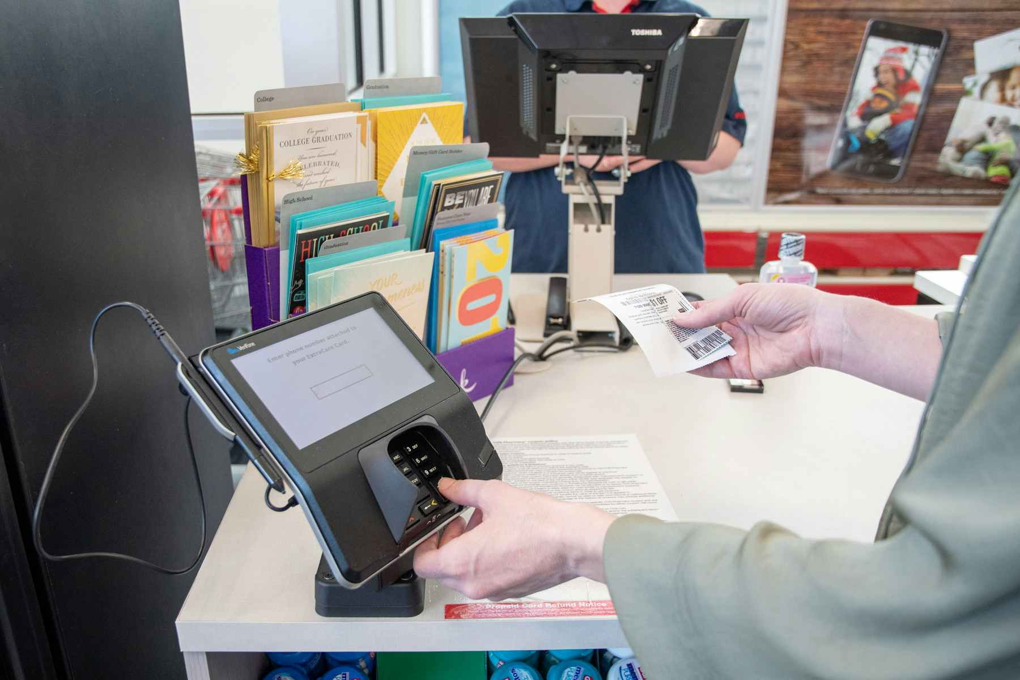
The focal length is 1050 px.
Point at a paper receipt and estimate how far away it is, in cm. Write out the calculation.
Position in the image: (663, 330)
Opposite edges: (586, 298), (718, 359)
Span in the image = sqrt((718 - 586)**2 + (359 - 298)**2) = 145 px
Actual span ~ 13.1 cm
Distance = focal length * actual span / span in the image = 1050 * 13.1 / 145 = 94.9 cm
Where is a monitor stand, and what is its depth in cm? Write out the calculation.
Position in the image: (587, 236)
Opposite edges: (581, 341), (596, 115)
Span in the image = sqrt((596 - 581)**2 + (341 - 115)**2) = 226 px
Actual span ~ 27.4 cm
Distance = focal length * actual span / span in the image = 1050 * 27.4 / 226 = 127.3 cm
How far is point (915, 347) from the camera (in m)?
0.877
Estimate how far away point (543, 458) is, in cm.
94.9
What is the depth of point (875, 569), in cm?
58.6
